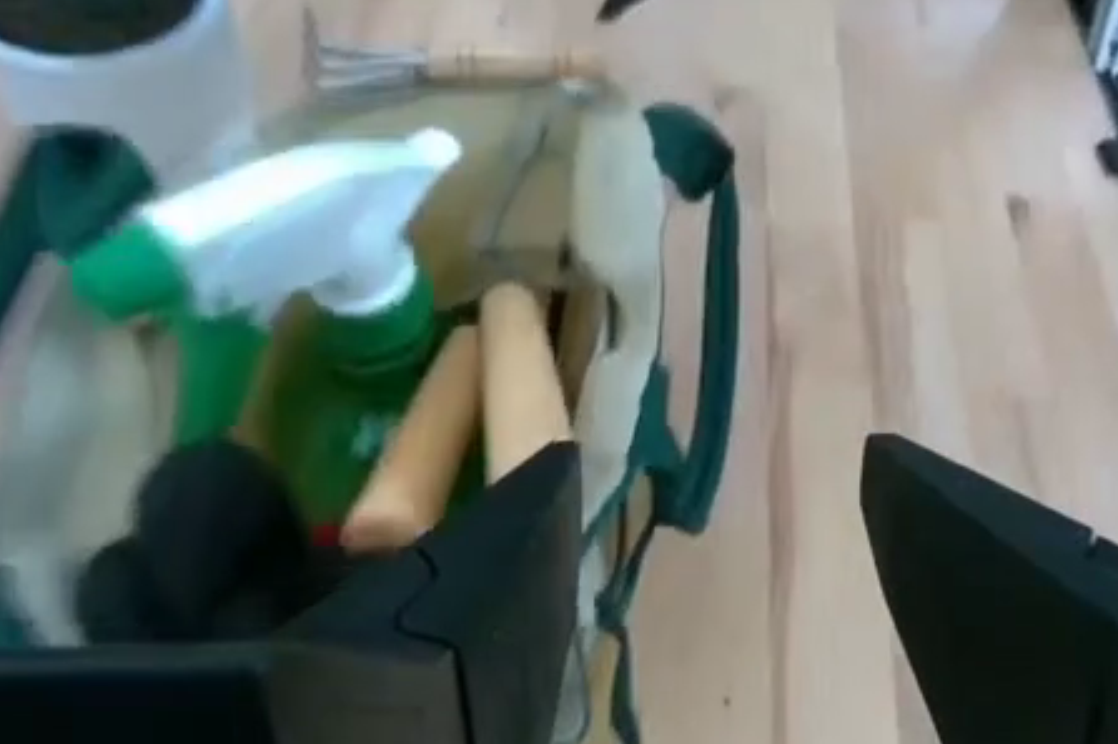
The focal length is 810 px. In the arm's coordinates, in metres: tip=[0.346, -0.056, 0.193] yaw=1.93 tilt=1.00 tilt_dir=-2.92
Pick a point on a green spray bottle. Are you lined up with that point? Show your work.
Green spray bottle: pixel (179, 264)
Spot straight below the gripper: (545, 733)
Gap right in the image ≈ -0.089 m
Gap up in the image ≈ 0.046 m
Image right, in the arm's axes = (cos(yaw), sin(yaw)) = (cos(1.93), sin(1.93)) = (-0.352, 0.936)
Image up, in the arm's axes = (-sin(yaw), cos(yaw)) = (-0.936, -0.352)
Move = gap right × image right + gap up × image up = -0.089 × (-0.352, 0.936) + 0.046 × (-0.936, -0.352) = (-0.012, -0.099) m
Goal = tip + move = (0.346, -0.056) + (-0.012, -0.099) = (0.334, -0.155) m
Distance to move = √((-0.012)² + (-0.099)²) = 0.100 m
Lined up (within 0.02 m)? 0.100 ≥ 0.02, so no
